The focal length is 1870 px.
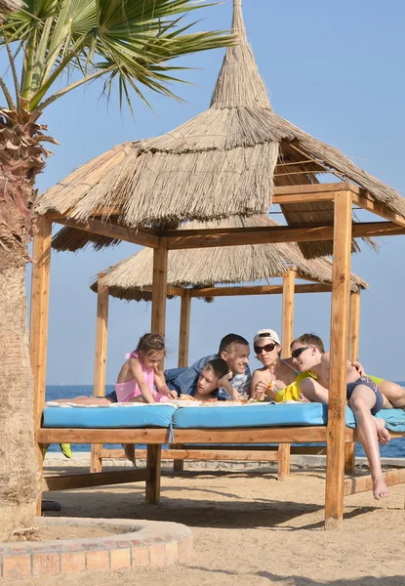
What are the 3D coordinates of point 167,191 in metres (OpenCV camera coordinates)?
(-0.26, -0.76, 14.00)

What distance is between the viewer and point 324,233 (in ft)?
52.8

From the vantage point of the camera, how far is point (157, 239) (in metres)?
17.2

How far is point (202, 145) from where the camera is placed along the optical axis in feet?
47.5

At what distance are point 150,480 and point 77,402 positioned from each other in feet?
5.97

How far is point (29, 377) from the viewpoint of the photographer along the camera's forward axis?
10.5 metres

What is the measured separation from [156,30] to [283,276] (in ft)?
34.5

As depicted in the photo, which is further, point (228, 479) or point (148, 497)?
point (228, 479)

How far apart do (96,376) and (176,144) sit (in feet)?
29.5

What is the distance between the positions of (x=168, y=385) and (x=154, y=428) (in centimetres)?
468

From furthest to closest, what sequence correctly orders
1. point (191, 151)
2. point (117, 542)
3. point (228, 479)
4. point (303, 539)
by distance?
1. point (228, 479)
2. point (191, 151)
3. point (303, 539)
4. point (117, 542)

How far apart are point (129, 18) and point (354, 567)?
368 cm

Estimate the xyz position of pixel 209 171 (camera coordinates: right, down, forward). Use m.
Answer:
(0.05, -0.91, 13.93)

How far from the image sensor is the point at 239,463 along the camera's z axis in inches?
1019

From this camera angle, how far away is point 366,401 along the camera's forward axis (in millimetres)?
13547

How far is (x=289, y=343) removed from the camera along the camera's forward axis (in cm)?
2111

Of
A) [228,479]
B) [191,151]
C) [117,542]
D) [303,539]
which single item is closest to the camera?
[117,542]

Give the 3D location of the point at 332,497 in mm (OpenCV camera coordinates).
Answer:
(886, 1396, 12758)

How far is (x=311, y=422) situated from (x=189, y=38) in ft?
9.22

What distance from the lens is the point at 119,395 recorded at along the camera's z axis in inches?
623

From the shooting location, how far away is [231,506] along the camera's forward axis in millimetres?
16547

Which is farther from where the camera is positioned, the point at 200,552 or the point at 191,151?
the point at 191,151

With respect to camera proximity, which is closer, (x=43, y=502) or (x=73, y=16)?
(x=73, y=16)
